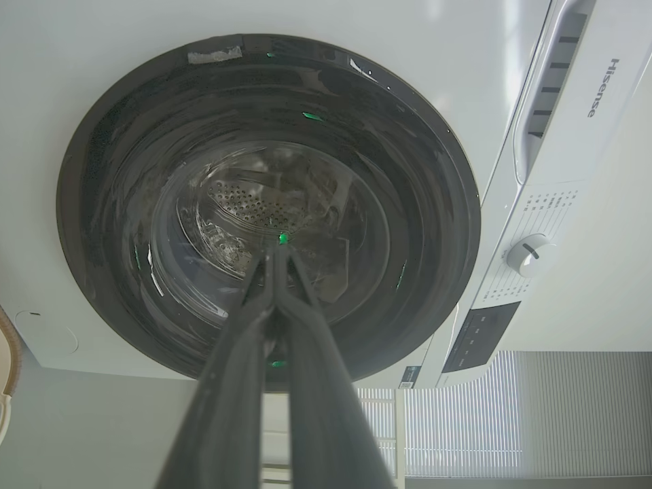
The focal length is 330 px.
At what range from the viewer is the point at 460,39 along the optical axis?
30.2 cm

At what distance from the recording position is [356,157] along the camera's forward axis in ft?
1.161

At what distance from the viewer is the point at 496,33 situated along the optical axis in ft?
1.004

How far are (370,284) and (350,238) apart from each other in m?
0.069

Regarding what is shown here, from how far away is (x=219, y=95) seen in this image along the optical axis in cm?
29.8

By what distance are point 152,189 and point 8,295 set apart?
14.42 inches

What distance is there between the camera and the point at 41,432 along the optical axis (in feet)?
1.943

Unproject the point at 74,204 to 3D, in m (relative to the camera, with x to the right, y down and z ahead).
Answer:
(-0.292, -0.046, 0.349)

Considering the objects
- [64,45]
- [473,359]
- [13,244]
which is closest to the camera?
[64,45]

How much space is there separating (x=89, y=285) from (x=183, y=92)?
0.291 meters

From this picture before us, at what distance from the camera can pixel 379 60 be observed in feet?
0.996

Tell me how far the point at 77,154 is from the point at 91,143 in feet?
0.073

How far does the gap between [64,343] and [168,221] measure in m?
0.357

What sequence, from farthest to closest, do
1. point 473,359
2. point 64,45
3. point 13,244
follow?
point 473,359 → point 13,244 → point 64,45

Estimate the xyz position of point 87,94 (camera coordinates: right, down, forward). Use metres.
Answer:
(-0.249, -0.158, 0.312)

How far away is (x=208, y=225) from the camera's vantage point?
452 millimetres

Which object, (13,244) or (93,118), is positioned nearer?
(93,118)

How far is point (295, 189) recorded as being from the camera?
16.64 inches

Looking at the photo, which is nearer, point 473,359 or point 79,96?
point 79,96

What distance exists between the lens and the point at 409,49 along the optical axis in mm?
301

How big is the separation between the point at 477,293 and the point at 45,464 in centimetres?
87.8

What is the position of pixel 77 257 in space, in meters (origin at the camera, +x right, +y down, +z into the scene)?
(-0.314, 0.017, 0.383)

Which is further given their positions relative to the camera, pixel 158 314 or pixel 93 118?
pixel 158 314
